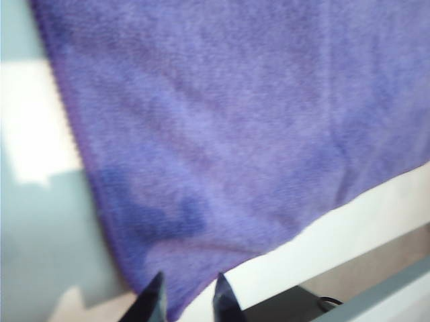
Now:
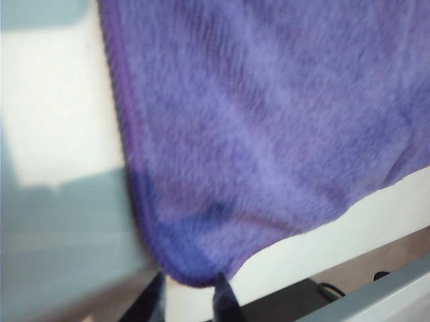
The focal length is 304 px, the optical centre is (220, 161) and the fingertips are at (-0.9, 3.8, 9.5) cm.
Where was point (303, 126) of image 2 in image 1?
[247, 167]
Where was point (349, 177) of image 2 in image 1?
[294, 204]
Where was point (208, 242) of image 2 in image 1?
[177, 269]
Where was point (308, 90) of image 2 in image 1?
[245, 140]
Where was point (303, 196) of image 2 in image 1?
[255, 223]
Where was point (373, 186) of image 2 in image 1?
[326, 207]
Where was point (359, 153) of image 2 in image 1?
[302, 182]
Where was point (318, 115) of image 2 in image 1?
[259, 157]
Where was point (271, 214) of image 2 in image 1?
[227, 241]
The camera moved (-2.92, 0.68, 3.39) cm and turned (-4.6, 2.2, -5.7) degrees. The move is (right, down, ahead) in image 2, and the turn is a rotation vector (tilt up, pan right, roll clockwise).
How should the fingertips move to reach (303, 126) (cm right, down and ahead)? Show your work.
Same point in image 1: (247, 167)
Lens distortion: small
Without the rotation = (247, 167) rotated by (4.6, -2.2, 5.7) degrees = (236, 145)
Shift in x = 236 - 303 = -67 px
Pixels from centre = 236 - 220 = 16 px
Depth = (focal length * move right - pixels from centre * move ahead) / shift = (304 * (-2.92) - 16 * 3.39) / (-67) = (-887.68 - 54.24) / (-67) = -941.92 / (-67) = 14.1 cm
Right of the camera = (x - centre x) * depth / focal length = (303 - 220) * 14.1 / 304 = 3.8 cm
Down from the camera = (y - centre y) * depth / focal length = (126 - 161) * 14.1 / 304 = -1.6 cm
From the fingertips = (right, down, depth) - fingertips = (3.8, -1.6, 14.1) - (-0.9, 3.8, 9.5) = (4.7, -5.4, 4.6) cm
Between the fingers? no
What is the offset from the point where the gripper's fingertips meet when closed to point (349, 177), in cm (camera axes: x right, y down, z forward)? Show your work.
Same point in image 1: (294, 204)
Lens distortion: small
Without the rotation = (294, 204) rotated by (4.6, -2.2, 5.7) degrees = (278, 186)
Shift in x = 278 - 349 = -71 px
Pixels from centre = 278 - 220 = 58 px
Depth = (focal length * move right - pixels from centre * move ahead) / shift = (304 * (-2.92) - 58 * 3.39) / (-71) = (-887.68 - 196.62) / (-71) = -1084.3 / (-71) = 15.3 cm
Right of the camera = (x - centre x) * depth / focal length = (349 - 220) * 15.3 / 304 = 6.5 cm
Down from the camera = (y - centre y) * depth / focal length = (177 - 161) * 15.3 / 304 = 0.8 cm
From the fingertips = (right, down, depth) - fingertips = (6.5, 0.8, 15.3) - (-0.9, 3.8, 9.5) = (7.4, -3.0, 5.8) cm
Between the fingers? no
